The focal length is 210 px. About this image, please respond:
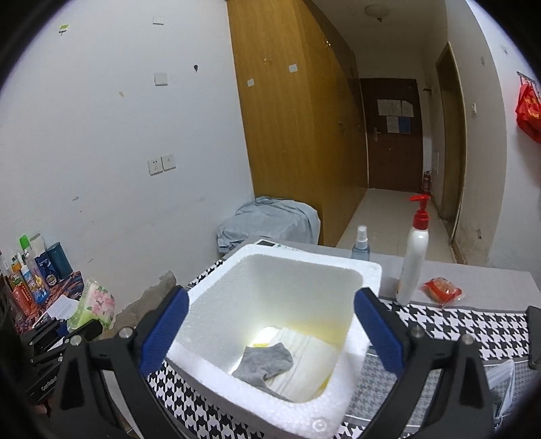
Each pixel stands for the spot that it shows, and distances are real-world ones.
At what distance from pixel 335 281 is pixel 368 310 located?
12.3cm

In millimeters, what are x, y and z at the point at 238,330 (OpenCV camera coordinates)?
(-42, 132, 248)

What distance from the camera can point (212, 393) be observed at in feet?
0.357

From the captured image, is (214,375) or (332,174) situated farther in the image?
(332,174)

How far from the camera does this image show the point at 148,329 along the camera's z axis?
7.0 centimetres

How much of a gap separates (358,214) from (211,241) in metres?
1.942

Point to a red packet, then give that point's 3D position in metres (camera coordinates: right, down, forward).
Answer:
(441, 290), at (0.330, 0.118, 0.286)

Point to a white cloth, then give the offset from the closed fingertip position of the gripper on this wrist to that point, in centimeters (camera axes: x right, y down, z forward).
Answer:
(304, 344), offset (4.6, 12.2, 12.3)

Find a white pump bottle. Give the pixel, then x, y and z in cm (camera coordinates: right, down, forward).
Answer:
(413, 267), at (23.3, 6.1, 27.8)

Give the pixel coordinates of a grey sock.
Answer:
(265, 363)

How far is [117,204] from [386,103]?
3.881m

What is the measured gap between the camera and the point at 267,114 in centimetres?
135.0

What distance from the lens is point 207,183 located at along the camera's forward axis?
4.312ft

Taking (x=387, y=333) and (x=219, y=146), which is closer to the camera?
(x=387, y=333)

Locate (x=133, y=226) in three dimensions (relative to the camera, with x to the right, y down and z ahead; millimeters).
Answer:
(-725, -19, 919)

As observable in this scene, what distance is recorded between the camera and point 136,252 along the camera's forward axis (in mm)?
949

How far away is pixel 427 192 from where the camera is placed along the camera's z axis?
272.0 centimetres

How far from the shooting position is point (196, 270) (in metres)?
1.327

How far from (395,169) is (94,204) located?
399.2cm

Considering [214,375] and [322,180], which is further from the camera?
[322,180]

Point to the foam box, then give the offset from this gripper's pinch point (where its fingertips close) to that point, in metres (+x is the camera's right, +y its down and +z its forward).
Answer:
(369,274), offset (0.096, 0.007, 0.057)

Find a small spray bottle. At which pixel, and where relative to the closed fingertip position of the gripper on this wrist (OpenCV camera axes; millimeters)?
[360,245], offset (165, -8, 228)

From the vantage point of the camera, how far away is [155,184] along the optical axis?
0.995 metres
